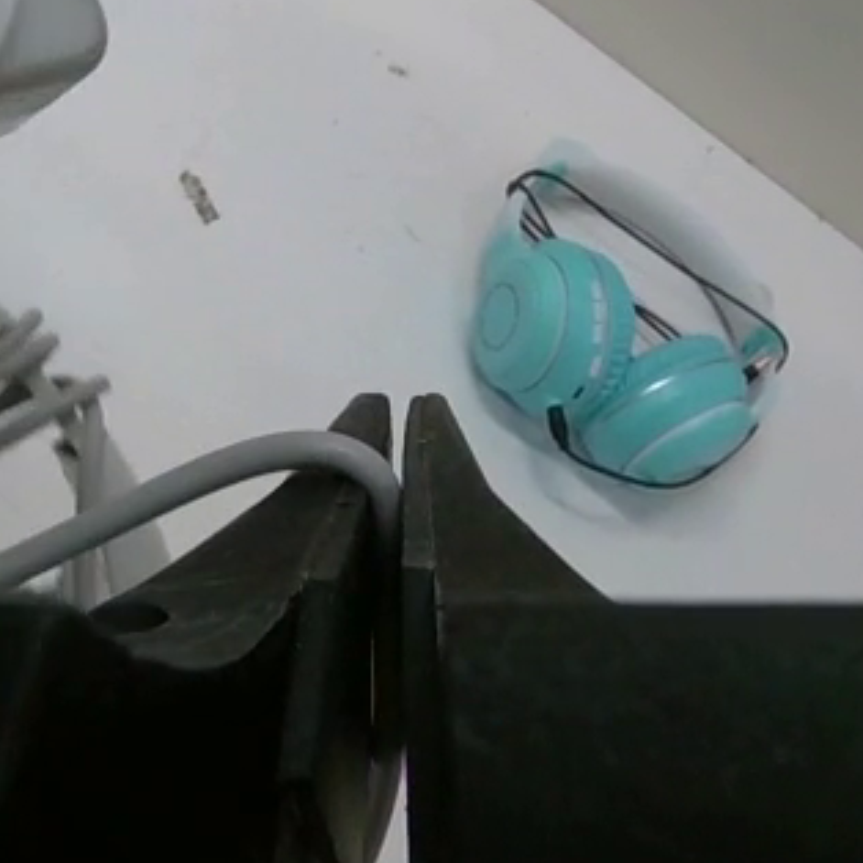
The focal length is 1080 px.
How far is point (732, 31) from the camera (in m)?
0.684
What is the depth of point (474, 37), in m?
0.687
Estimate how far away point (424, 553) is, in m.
0.088
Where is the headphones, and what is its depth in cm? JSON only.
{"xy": [649, 416], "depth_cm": 49.8}
